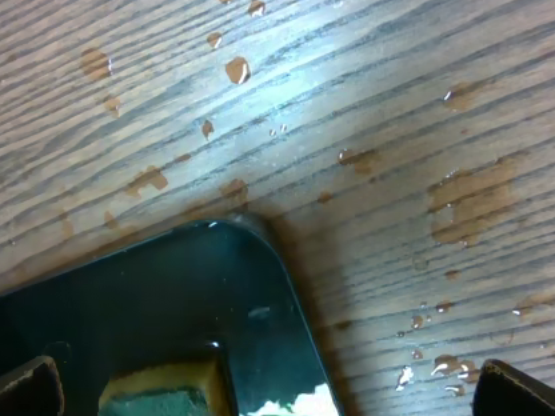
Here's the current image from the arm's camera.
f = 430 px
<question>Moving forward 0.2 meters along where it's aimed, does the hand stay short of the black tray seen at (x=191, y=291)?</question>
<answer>No.</answer>
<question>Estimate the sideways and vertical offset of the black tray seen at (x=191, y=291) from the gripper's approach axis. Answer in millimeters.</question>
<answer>Left: 35 millimeters and down: 41 millimeters.</answer>
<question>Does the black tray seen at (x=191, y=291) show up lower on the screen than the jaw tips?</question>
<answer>No.</answer>
